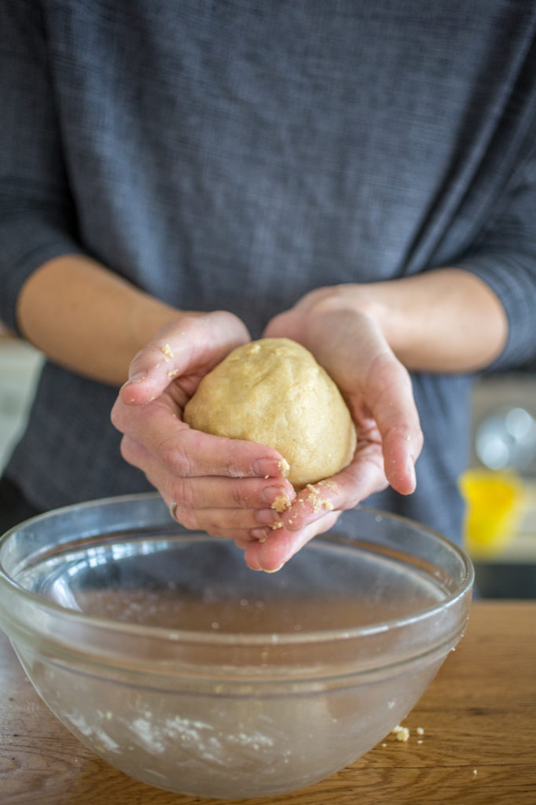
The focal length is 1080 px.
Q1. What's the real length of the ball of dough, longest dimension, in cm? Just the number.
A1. 10

